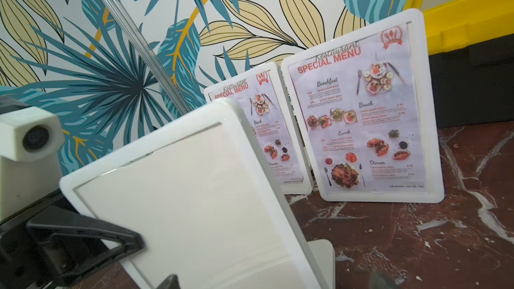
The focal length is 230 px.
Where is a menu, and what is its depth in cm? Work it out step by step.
Location: (355, 83)
Edge pixels: (347, 43), (366, 191)
Apparent size = sqrt((366 - 347)**2 + (191 - 43)**2) = 149 px
Actual size ~ 19.3 cm
Depth = focal length * actual size / apparent size = 230 * 19.3 / 149 = 29.8 cm
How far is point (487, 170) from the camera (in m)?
0.309
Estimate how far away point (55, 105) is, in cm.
63.3
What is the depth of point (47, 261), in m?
0.189
